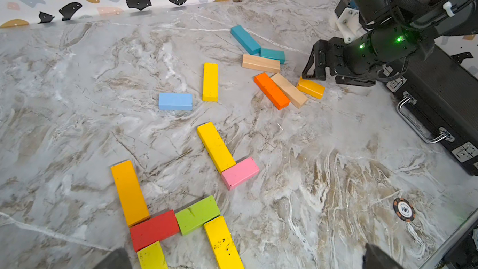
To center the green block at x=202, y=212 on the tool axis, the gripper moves 6.4 cm left and 17.4 cm down.
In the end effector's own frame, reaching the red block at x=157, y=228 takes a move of 12.0 cm left, 17.5 cm down and 16.6 cm forward.
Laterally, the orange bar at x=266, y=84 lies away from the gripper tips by 4.6 cm right.
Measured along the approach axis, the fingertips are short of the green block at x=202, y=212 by 19.2 cm.
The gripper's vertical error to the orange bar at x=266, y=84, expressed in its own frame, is 6.5 cm down.
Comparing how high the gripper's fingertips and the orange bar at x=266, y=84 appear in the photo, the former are lower.
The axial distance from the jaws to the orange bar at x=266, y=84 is 42.1 cm.
